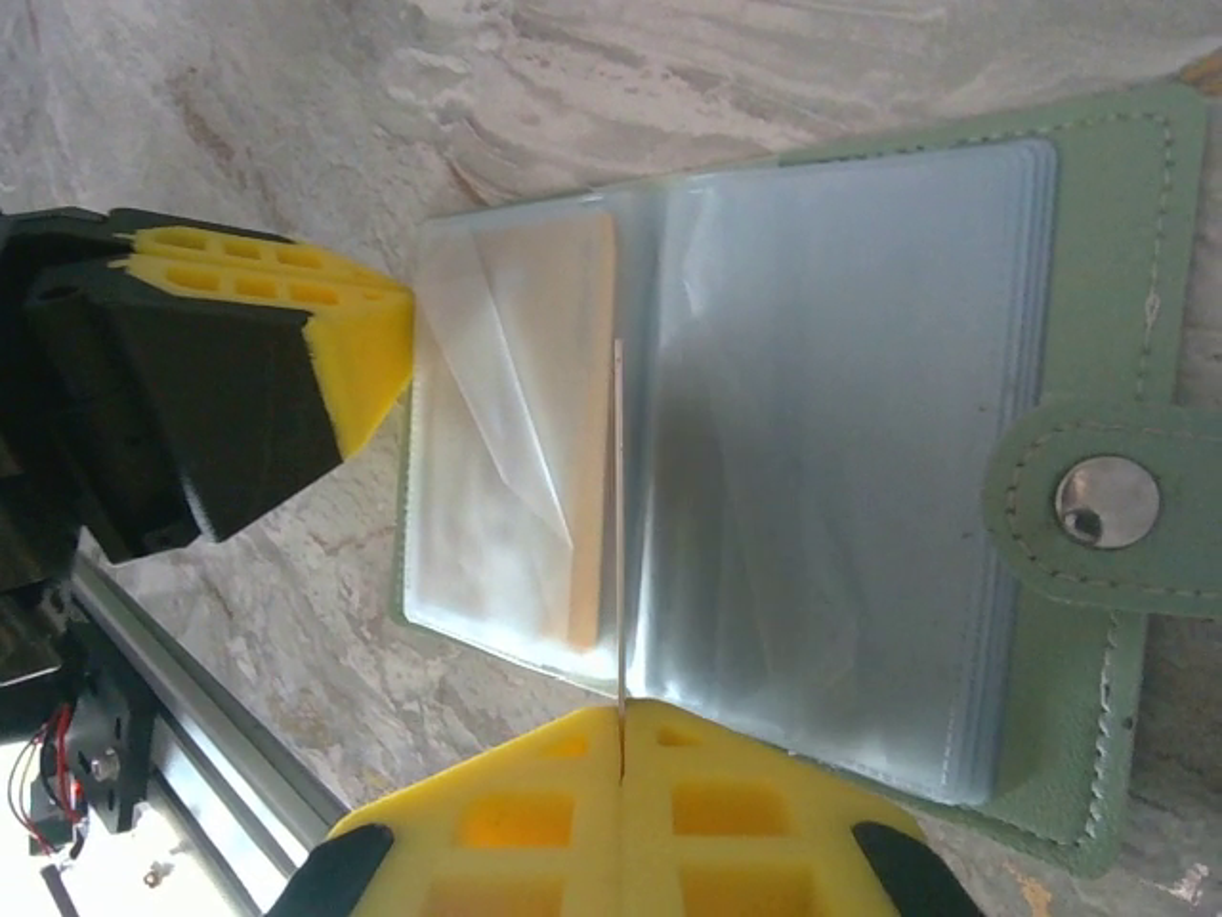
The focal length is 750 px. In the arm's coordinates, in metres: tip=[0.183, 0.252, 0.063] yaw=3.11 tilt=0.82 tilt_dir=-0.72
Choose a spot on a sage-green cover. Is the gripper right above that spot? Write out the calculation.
Sage-green cover: pixel (1131, 148)
Spot straight below the gripper: (786, 672)
Gap right in the picture ≈ 0.052 m
Gap up in the picture ≈ 0.077 m
Picture right, in the arm's axes = (cos(yaw), sin(yaw)) = (cos(3.11), sin(3.11)) = (-1.000, 0.032)
Picture up, in the arm's axes = (-sin(yaw), cos(yaw)) = (-0.032, -1.000)
Move = gap right * picture right + gap up * picture up = 0.052 * (-1.000, 0.032) + 0.077 * (-0.032, -1.000) = (-0.054, -0.075) m
New position = tip + move = (0.183, 0.252) + (-0.054, -0.075) = (0.129, 0.177) m
Length of the move = sqrt((-0.054)^2 + (-0.075)^2) = 0.092 m
Lined up (within 0.02 m)? 0.092 >= 0.02, so no
